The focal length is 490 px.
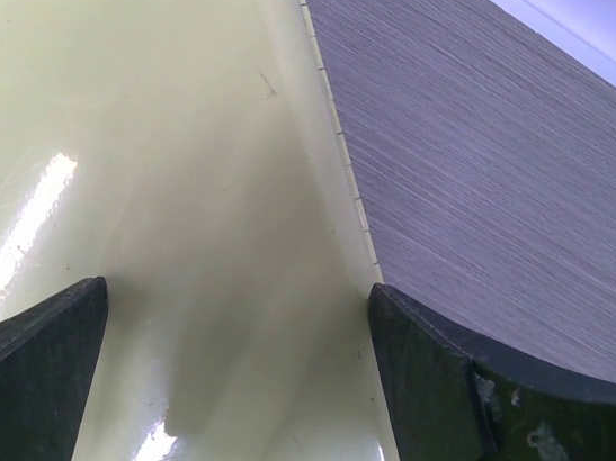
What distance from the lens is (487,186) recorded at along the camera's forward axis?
15.68 inches

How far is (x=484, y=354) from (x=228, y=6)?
118 millimetres

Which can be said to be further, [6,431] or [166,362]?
[166,362]

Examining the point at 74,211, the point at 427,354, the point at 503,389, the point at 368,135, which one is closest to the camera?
the point at 503,389

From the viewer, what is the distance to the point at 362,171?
37.5cm

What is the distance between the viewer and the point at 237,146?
0.147m

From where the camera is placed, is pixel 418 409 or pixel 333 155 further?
pixel 333 155

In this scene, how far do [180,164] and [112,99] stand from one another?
0.095ft

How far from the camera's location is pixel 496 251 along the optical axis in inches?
15.65

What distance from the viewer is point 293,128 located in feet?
0.486

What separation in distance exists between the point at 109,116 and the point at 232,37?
0.145 ft

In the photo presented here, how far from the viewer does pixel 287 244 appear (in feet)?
0.487

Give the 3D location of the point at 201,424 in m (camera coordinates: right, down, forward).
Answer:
(-0.033, 0.060, 0.146)

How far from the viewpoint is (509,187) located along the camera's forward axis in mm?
403

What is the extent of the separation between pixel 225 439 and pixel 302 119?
3.96 inches

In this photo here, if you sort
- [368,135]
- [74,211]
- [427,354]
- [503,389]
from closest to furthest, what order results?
[503,389]
[427,354]
[74,211]
[368,135]

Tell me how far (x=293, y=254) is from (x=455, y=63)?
30.7 centimetres

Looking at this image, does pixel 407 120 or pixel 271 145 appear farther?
pixel 407 120

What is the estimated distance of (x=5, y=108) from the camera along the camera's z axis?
0.140 m

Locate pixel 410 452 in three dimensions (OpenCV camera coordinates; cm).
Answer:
(2.3, 5.2, 11.6)

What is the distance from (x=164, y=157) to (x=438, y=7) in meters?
0.327

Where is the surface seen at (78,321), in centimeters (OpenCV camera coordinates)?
(-6.0, 2.4, 12.0)

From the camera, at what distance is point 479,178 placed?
15.62 inches
